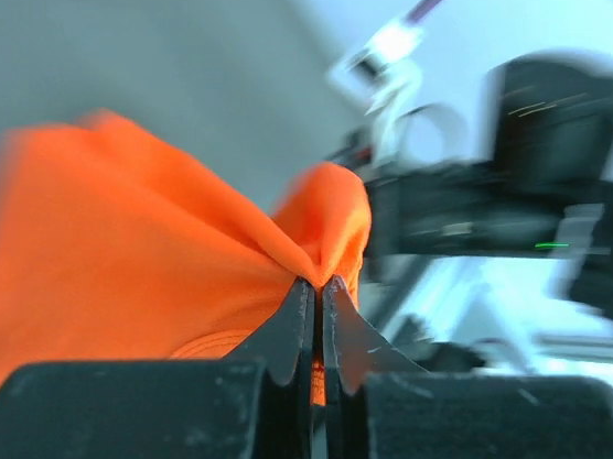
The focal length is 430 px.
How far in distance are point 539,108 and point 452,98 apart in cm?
42.5

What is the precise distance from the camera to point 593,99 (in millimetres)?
195

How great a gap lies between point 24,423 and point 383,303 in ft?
1.95

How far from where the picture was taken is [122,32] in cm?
45.8

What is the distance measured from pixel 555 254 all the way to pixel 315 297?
0.621ft

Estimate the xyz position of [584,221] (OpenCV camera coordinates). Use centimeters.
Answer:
(15.6, -0.4, 23.6)

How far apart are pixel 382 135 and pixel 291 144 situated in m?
0.30

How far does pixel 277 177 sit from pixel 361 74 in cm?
28.8

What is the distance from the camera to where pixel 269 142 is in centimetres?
54.1

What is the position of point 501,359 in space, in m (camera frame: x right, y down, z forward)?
(0.340, 0.227, 0.738)

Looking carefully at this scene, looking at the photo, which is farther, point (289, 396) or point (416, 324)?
point (416, 324)

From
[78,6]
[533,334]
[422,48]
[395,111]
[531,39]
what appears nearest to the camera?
[395,111]

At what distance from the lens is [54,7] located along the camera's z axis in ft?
1.39

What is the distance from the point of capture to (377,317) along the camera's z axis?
59.5 centimetres

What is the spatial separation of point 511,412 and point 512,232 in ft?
0.80

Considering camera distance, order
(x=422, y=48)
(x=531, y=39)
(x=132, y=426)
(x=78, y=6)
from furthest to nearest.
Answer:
(x=422, y=48)
(x=531, y=39)
(x=78, y=6)
(x=132, y=426)

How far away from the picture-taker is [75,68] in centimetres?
42.5

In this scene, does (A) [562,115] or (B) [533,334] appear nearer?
(A) [562,115]

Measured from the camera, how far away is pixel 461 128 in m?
0.61

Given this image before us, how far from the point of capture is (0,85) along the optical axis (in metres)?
0.39

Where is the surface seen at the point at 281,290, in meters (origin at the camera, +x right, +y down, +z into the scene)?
(-0.009, 0.023, 0.161)

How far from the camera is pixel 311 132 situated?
58.3 cm

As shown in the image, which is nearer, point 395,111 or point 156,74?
point 395,111
